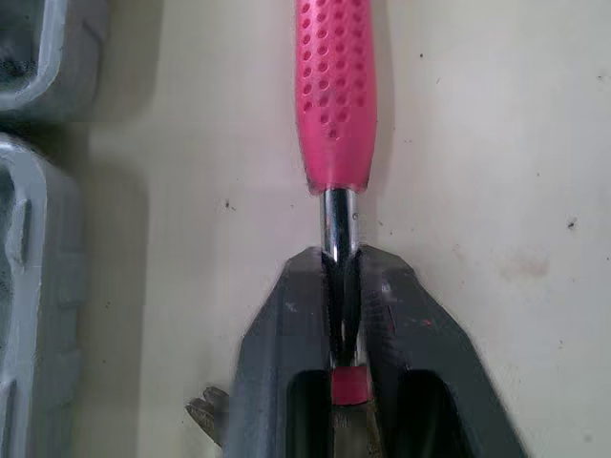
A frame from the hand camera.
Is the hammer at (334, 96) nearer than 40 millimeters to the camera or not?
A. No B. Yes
A
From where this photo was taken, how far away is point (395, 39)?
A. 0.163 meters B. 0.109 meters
B
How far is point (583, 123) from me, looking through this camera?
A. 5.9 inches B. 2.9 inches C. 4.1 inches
C
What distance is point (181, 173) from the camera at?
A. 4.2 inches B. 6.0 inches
A
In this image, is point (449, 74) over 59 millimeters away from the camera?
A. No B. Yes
B
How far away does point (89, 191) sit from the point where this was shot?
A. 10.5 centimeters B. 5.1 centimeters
A
